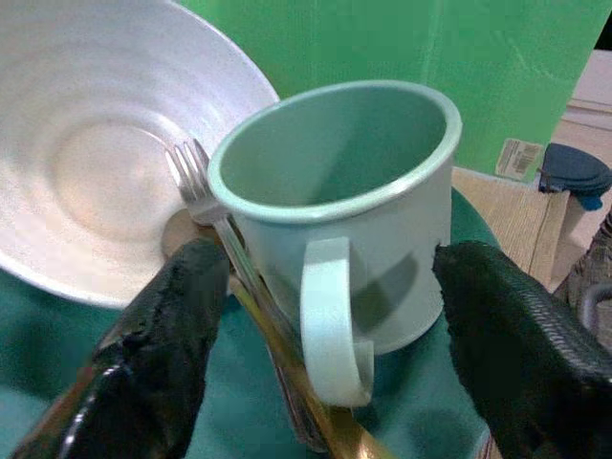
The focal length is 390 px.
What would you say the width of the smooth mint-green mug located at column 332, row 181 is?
3 inches
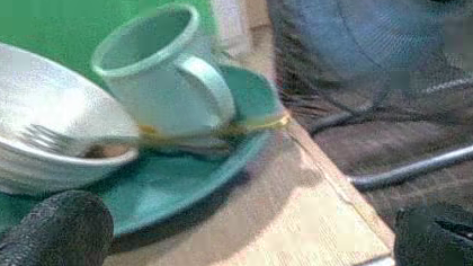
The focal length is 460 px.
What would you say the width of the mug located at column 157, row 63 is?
3 inches
